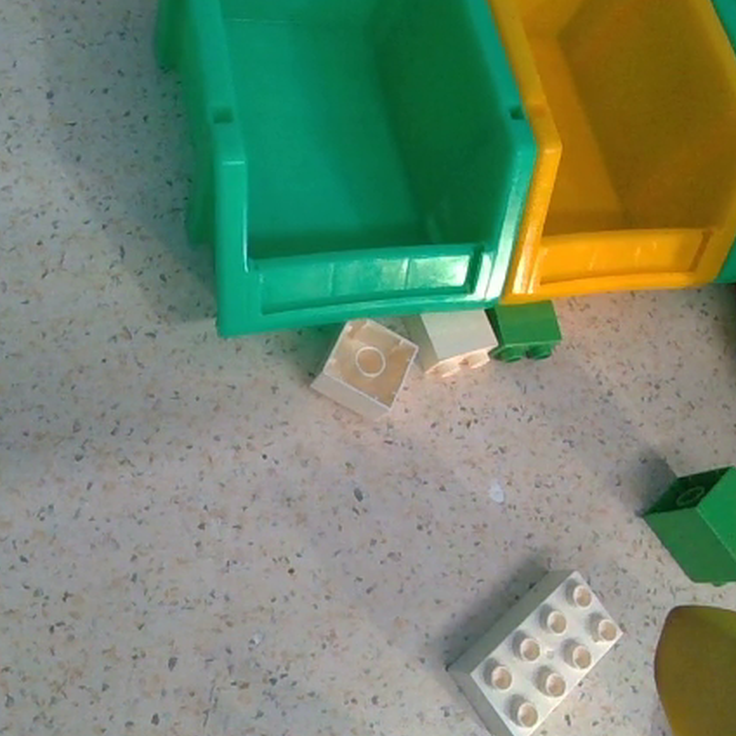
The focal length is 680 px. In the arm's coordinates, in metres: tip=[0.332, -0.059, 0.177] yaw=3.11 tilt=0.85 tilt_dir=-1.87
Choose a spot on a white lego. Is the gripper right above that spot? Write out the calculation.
White lego: at (532, 658)
Spot straight below the gripper: (190, 632)
Error right in the image ≈ 0.126 m
Error up in the image ≈ -0.009 m
Image right, in the arm's axes = (cos(yaw), sin(yaw)) = (cos(3.11), sin(3.11)) = (-1.000, 0.032)
Image up, in the arm's axes = (-sin(yaw), cos(yaw)) = (-0.032, -1.000)
Move = error right × image right + error up × image up = 0.126 × (-1.000, 0.032) + (-0.009) × (-0.032, -1.000) = (-0.126, 0.013) m
Target = tip + move = (0.332, -0.059) + (-0.126, 0.013) = (0.206, -0.046) m
Length of the move = √((-0.126)² + 0.013²) = 0.127 m
Lined up (within 0.02 m)? 0.127 ≥ 0.02, so no
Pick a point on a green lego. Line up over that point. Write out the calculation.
Green lego: at (710, 519)
Spot straight below the gripper: (190, 632)
Error right in the image ≈ 0.211 m
Error up in the image ≈ 0.046 m
Image right, in the arm's axes = (cos(yaw), sin(yaw)) = (cos(3.11), sin(3.11)) = (-1.000, 0.032)
Image up, in the arm's axes = (-sin(yaw), cos(yaw)) = (-0.032, -1.000)
Move = error right × image right + error up × image up = 0.211 × (-1.000, 0.032) + 0.046 × (-0.032, -1.000) = (-0.212, -0.039) m
Target = tip + move = (0.332, -0.059) + (-0.212, -0.039) = (0.120, -0.098) m
Length of the move = √((-0.212)² + (-0.039)²) = 0.216 m
Lined up before moving (within 0.02 m)? 0.216 ≥ 0.02, so no
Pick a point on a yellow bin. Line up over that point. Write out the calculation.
Yellow bin: at (655, 143)
Spot straight below the gripper: (190, 632)
Error right in the image ≈ 0.209 m
Error up in the image ≈ 0.229 m
Image right, in the arm's axes = (cos(yaw), sin(yaw)) = (cos(3.11), sin(3.11)) = (-1.000, 0.032)
Image up, in the arm's axes = (-sin(yaw), cos(yaw)) = (-0.032, -1.000)
Move = error right × image right + error up × image up = 0.209 × (-1.000, 0.032) + 0.229 × (-0.032, -1.000) = (-0.216, -0.222) m
Target = tip + move = (0.332, -0.059) + (-0.216, -0.222) = (0.116, -0.281) m
Length of the move = √((-0.216)² + (-0.222)²) = 0.310 m
Lined up before moving (within 0.02 m)? 0.310 ≥ 0.02, so no
